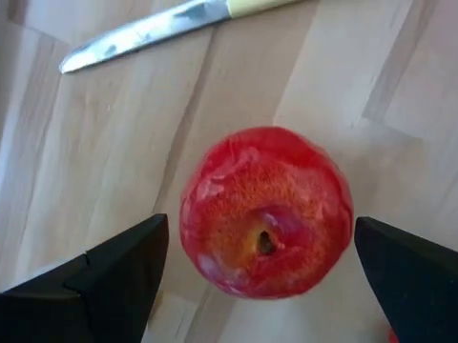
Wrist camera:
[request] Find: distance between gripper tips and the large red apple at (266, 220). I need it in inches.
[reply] ~0.3 inches
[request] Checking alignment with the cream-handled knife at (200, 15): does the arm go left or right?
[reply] left
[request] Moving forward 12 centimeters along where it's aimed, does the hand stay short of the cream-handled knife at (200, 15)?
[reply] no
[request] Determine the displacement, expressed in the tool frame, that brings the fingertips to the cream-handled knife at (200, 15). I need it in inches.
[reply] 1.1 inches left, 3.1 inches up and 3.6 inches forward
